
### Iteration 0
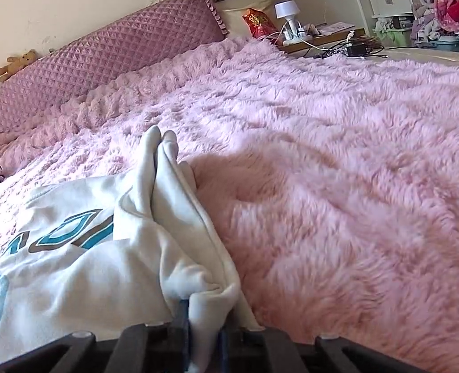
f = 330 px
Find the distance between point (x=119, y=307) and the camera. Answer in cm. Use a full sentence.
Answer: The z-distance from the camera to point (x=119, y=307) is 14.2 cm.

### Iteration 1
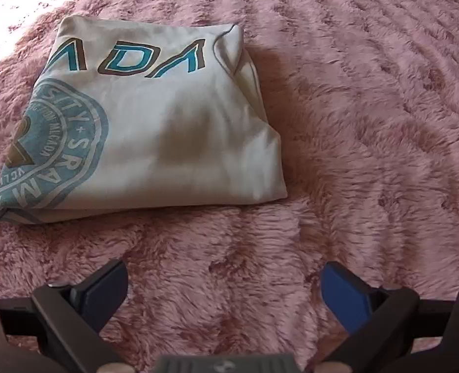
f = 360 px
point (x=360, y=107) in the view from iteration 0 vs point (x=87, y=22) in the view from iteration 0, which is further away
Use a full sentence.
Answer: Depth comparison of point (x=360, y=107) in the view from iteration 0 and point (x=87, y=22) in the view from iteration 0: the farther is point (x=87, y=22) in the view from iteration 0.
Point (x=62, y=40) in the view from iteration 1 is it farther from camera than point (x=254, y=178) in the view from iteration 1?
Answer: yep
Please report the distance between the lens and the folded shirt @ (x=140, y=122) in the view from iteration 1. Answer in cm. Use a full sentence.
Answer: Relative to the camera, the folded shirt @ (x=140, y=122) in the view from iteration 1 sits at a depth of 31.7 cm.
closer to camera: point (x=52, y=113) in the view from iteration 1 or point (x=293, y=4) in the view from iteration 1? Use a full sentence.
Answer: Of point (x=293, y=4) in the view from iteration 1 and point (x=52, y=113) in the view from iteration 1, the one nearer the lens is point (x=52, y=113) in the view from iteration 1.
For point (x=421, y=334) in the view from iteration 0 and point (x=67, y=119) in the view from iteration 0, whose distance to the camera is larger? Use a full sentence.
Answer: In terms of distance to the camera, between point (x=421, y=334) in the view from iteration 0 and point (x=67, y=119) in the view from iteration 0 the larger belongs to point (x=67, y=119) in the view from iteration 0.
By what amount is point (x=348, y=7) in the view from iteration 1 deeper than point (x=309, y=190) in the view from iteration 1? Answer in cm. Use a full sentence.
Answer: Point (x=348, y=7) in the view from iteration 1 is more remote from the camera than point (x=309, y=190) in the view from iteration 1 by 27.5 cm.
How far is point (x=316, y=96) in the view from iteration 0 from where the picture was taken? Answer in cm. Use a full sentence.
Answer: The distance between the lens and point (x=316, y=96) in the view from iteration 0 is 43.8 cm.
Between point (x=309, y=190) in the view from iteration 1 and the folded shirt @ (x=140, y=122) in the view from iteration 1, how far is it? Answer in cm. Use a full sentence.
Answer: The Euclidean distance from the folded shirt @ (x=140, y=122) in the view from iteration 1 to point (x=309, y=190) in the view from iteration 1 measures 15.8 cm.
